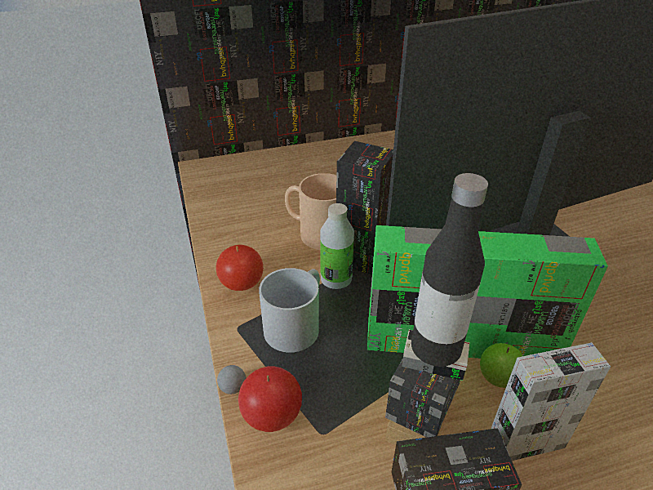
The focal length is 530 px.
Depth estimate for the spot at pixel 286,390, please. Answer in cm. 67.3 centimetres.
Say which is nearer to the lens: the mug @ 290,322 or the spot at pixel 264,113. The mug @ 290,322.
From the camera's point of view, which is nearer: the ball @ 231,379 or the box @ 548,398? The box.
